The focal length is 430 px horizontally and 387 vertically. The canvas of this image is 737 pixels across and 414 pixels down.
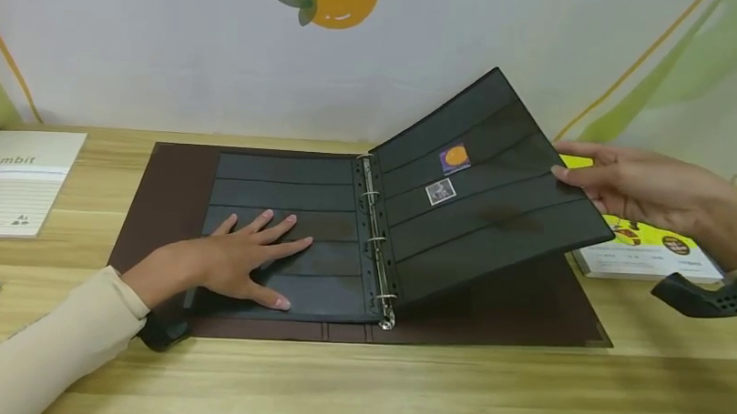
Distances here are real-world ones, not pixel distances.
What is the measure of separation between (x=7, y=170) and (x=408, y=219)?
0.54 meters

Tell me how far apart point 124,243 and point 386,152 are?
14.68 inches

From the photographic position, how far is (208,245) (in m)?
0.41

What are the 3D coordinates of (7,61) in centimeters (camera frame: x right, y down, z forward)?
(-47.8, -21.2, 48.0)

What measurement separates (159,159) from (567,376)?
57.8cm

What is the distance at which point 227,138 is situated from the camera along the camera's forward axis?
63.3cm

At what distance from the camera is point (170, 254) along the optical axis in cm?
38.0

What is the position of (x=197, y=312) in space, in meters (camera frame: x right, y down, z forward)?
(-0.182, 0.126, 0.442)

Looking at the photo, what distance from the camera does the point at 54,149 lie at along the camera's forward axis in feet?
1.79

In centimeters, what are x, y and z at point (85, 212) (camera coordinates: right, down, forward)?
(-35.8, 1.0, 49.4)

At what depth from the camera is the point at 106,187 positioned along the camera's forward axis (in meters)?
0.53

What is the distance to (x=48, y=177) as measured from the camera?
1.683 feet

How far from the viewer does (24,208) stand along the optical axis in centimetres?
47.7

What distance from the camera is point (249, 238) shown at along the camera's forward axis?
48.2 centimetres

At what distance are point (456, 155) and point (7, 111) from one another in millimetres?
636

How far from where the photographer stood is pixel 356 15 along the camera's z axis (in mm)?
481
